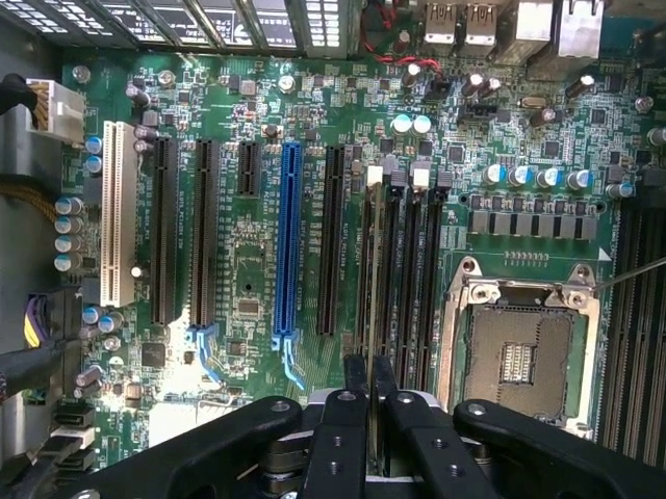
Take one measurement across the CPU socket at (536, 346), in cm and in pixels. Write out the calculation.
Real span ≈ 7.9 cm
Edges: (438, 340), (596, 351)
Span in the image = √((596 − 438)² + (351 − 340)²) = 158 px
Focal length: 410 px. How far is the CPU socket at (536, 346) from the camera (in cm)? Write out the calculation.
Distance = focal length × real span ÷ span in the image = 410 × 7.9 ÷ 158 = 20.5 cm
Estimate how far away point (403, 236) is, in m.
0.196
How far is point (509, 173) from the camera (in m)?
0.194
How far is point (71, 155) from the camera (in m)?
0.196
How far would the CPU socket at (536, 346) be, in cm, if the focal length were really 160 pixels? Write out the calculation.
Distance = focal length × real span ÷ span in the image = 160 × 7.9 ÷ 158 = 8.0 cm
